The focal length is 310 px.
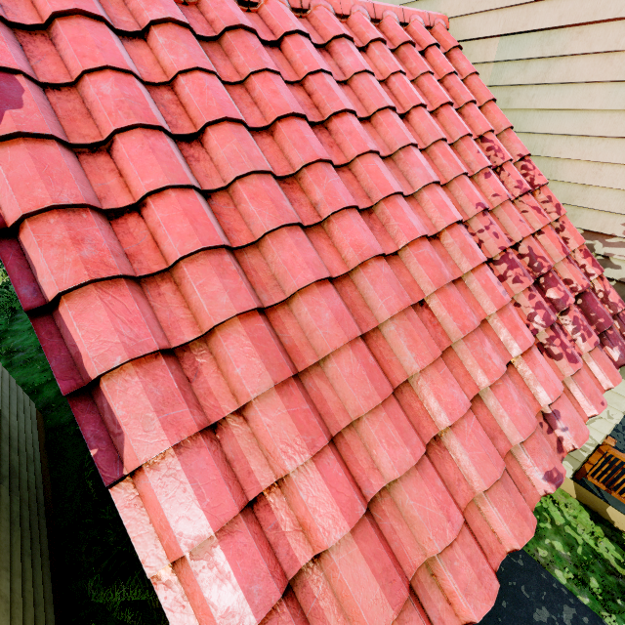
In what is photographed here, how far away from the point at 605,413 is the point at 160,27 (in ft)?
22.0

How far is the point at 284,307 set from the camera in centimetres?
197

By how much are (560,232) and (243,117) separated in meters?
3.84

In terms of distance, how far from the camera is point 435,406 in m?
2.15

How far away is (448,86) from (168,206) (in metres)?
3.72

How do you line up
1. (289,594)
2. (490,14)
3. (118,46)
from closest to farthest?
(289,594)
(118,46)
(490,14)

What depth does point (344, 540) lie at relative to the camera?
1618 millimetres

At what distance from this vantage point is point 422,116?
124 inches

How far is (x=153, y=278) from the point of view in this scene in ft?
5.58

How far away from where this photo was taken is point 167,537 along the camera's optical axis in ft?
4.41

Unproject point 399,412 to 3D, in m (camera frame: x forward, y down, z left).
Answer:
(2.00, 0.64, -0.56)

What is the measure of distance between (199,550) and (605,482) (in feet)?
21.4

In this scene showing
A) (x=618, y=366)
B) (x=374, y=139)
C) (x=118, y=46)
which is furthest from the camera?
(x=618, y=366)

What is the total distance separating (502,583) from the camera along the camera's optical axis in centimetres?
449

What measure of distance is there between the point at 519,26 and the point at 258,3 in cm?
311

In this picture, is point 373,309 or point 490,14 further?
point 490,14

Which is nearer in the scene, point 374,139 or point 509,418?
point 509,418

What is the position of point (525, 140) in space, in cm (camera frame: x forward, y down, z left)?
(402, -222, -274)

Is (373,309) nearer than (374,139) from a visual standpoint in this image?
Yes

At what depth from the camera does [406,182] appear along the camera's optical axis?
2828mm

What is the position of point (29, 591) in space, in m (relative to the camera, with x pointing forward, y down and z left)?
(3.85, 3.43, 3.48)

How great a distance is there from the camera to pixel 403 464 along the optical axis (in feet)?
6.13

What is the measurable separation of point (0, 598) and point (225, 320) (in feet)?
14.7
